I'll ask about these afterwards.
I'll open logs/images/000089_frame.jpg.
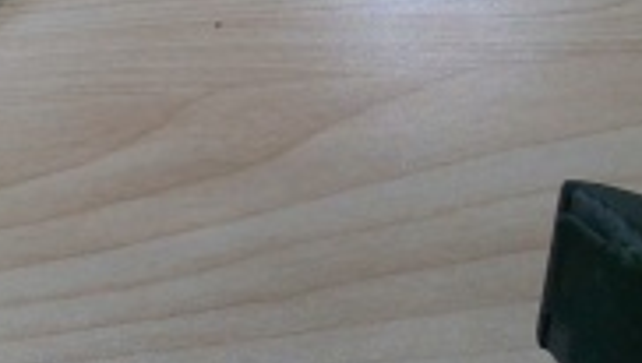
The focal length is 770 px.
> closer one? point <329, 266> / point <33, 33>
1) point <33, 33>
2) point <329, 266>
2
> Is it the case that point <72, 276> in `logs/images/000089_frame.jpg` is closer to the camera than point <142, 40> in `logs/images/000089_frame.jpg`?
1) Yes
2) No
1
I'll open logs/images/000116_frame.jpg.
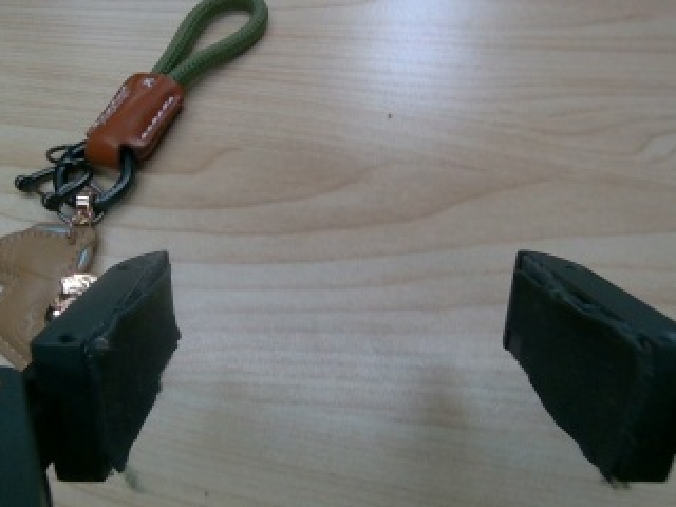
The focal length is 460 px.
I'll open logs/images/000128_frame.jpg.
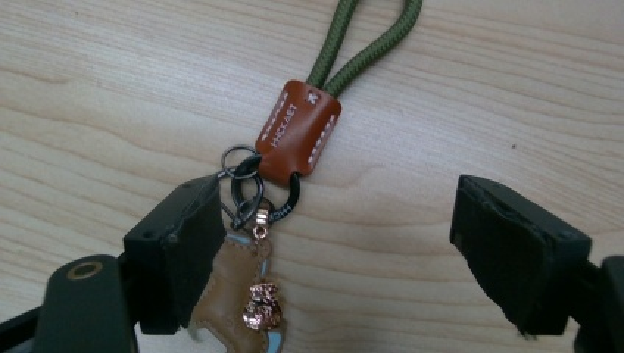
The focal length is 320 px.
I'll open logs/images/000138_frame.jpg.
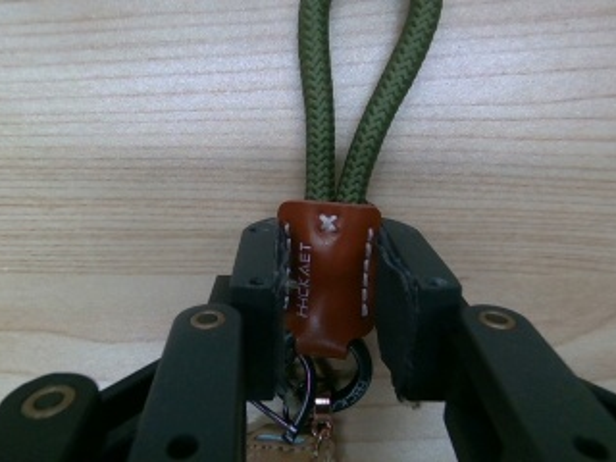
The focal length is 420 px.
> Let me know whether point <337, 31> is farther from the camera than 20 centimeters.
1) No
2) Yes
1
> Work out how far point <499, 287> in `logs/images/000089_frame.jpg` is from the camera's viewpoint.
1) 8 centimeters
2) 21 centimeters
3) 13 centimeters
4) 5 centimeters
3
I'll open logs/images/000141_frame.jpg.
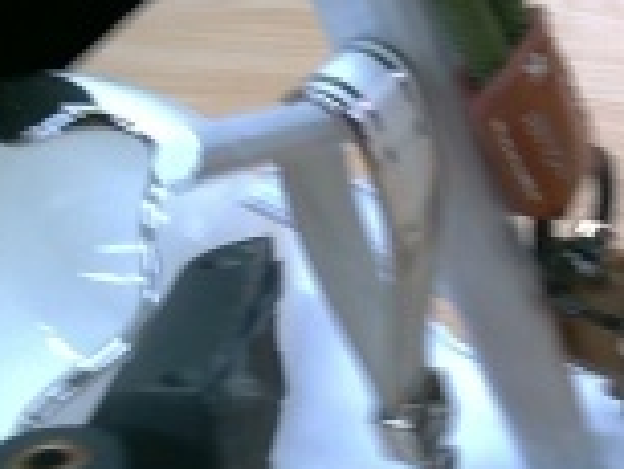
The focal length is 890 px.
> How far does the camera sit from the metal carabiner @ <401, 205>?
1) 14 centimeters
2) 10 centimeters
1
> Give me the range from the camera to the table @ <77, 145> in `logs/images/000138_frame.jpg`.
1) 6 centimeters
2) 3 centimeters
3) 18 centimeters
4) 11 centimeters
4
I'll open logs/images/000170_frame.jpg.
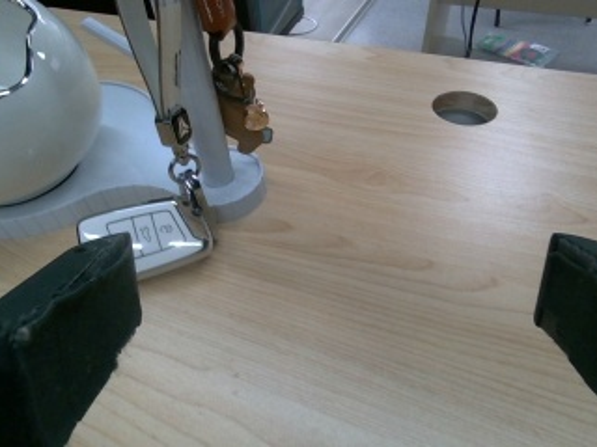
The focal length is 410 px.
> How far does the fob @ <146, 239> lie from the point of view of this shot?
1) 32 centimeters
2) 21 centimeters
2
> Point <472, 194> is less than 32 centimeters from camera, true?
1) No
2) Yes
2
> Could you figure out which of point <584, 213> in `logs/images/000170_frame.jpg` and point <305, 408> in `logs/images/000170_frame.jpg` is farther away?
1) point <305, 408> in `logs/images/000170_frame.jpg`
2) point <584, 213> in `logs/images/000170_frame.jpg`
2
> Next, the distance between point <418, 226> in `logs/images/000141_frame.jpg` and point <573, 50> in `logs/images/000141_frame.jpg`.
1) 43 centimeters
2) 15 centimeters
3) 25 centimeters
3
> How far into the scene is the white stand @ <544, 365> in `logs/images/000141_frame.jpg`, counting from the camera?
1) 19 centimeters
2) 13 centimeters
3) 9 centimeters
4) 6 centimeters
1
